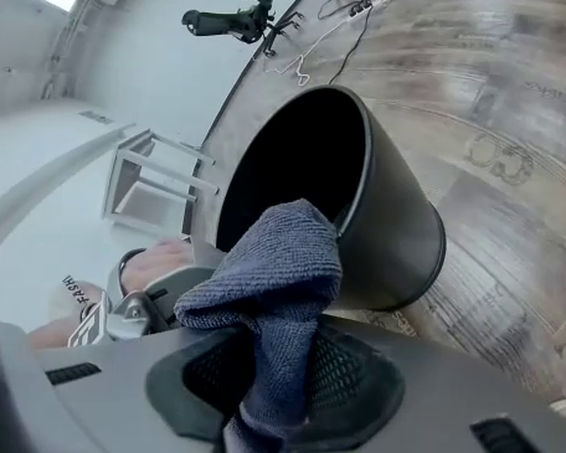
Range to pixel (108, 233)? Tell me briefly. Roughly 113.3 centimetres.
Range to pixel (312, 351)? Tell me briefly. Roughly 8.3 centimetres.
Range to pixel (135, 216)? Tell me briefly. Roughly 141.2 centimetres.
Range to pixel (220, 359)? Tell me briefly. Roughly 6.8 centimetres.
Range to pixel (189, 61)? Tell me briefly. Roughly 226.6 centimetres.
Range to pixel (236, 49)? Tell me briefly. Roughly 240.3 centimetres.
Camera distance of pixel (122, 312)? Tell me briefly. 11.6 centimetres from the camera.
